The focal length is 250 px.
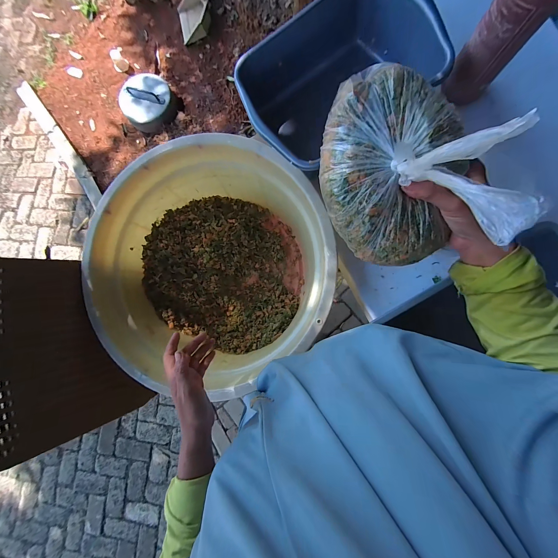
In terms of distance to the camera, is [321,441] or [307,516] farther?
[321,441]

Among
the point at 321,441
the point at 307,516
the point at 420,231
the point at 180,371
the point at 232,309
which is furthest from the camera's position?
the point at 232,309

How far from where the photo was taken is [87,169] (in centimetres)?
147.9

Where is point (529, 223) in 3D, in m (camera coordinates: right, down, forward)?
(0.160, -0.036, 0.159)

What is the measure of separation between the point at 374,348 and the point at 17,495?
91.62 inches

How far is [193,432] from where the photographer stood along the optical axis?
32.5cm

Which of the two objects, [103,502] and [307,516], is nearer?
[307,516]

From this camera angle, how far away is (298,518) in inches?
7.53

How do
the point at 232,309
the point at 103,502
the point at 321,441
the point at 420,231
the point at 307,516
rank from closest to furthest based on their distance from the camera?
the point at 307,516, the point at 321,441, the point at 420,231, the point at 232,309, the point at 103,502

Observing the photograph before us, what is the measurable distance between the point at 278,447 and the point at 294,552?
9.8 cm

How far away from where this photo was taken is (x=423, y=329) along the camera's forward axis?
53.1 centimetres

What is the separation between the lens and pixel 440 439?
0.20m

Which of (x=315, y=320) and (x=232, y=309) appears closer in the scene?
(x=315, y=320)

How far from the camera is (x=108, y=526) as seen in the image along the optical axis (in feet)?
4.48

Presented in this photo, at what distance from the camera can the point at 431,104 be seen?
9.55 inches

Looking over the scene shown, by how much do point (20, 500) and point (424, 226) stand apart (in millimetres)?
2458

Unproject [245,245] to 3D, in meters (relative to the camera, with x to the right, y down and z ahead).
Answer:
(-0.093, -0.093, 0.696)

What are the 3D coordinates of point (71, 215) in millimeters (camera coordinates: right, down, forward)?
(-1283, -392, 1532)

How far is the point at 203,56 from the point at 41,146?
121.7cm

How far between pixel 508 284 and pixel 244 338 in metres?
0.55

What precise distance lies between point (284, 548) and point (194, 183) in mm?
687

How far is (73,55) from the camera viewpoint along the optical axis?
65.24 inches

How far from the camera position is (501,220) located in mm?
167
